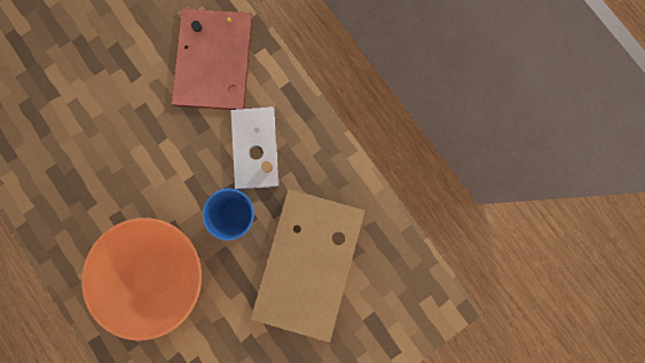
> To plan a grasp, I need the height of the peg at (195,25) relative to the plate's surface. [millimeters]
11
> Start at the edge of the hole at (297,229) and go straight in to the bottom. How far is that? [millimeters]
14
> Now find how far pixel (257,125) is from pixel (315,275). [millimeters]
249
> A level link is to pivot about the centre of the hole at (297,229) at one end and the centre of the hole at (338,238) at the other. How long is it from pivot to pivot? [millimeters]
65
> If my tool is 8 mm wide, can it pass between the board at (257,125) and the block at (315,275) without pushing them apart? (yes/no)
Yes.
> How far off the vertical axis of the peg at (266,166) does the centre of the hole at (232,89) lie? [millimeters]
138
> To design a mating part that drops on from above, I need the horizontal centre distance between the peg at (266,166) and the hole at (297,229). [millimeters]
106
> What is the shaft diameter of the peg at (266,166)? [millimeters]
16
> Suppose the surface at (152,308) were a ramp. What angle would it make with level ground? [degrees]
36
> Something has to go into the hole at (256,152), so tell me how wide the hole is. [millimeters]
23
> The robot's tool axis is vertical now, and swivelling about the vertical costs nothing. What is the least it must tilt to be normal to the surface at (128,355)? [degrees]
0
